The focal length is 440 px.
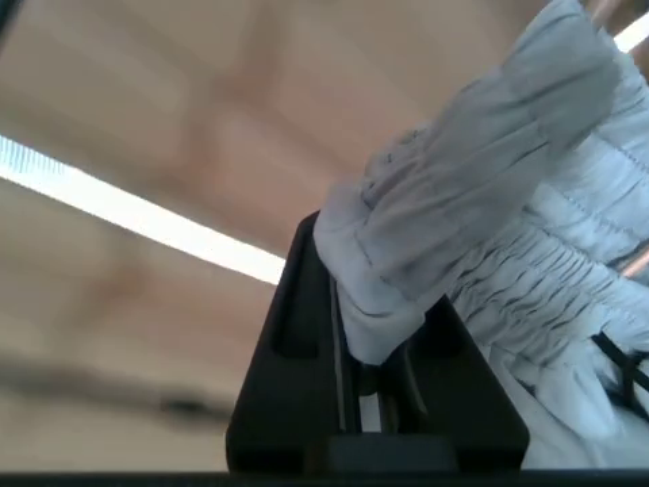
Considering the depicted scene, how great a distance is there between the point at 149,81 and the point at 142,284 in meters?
0.320

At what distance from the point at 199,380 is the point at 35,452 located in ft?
0.941

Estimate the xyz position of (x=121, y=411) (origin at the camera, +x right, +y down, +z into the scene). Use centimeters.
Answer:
(-36.8, 30.4, 78.7)

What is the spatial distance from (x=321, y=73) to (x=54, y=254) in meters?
0.486

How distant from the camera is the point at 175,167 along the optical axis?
2.156ft

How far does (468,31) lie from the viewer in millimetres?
825

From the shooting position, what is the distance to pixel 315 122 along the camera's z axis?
2.451 ft

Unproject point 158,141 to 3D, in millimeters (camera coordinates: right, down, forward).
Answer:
(-238, -147, 628)

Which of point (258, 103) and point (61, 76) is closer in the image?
point (61, 76)

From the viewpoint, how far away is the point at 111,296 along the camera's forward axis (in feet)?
2.278

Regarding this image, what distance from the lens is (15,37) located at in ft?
1.600

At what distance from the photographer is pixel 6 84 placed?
501 mm

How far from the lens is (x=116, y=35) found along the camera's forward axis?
54.4cm

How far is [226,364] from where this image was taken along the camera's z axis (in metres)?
0.878

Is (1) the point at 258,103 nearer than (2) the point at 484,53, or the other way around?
(1) the point at 258,103

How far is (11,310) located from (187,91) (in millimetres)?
395

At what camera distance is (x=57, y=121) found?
21.68 inches

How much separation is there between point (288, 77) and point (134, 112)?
0.236 meters

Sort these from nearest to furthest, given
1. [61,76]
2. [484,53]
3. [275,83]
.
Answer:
[61,76] → [275,83] → [484,53]

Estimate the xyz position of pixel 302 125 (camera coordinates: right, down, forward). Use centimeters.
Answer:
(-3.8, -19.8, 73.6)

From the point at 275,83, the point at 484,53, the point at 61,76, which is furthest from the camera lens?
the point at 484,53

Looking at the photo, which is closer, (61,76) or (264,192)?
(61,76)

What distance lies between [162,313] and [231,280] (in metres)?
0.131
